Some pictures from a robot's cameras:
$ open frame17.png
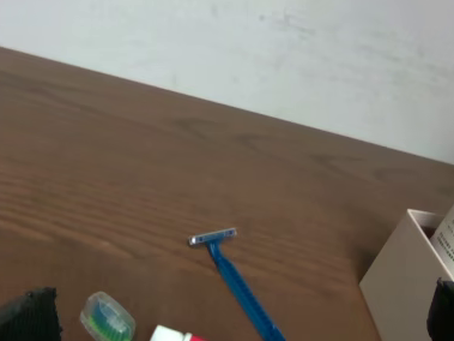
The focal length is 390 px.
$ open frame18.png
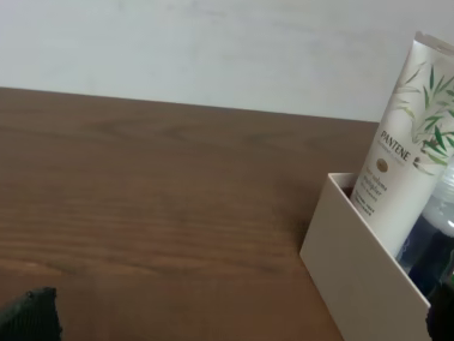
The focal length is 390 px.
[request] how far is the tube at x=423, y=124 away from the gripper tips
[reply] 19.7cm.
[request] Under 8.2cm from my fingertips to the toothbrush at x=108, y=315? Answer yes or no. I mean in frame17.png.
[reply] No.
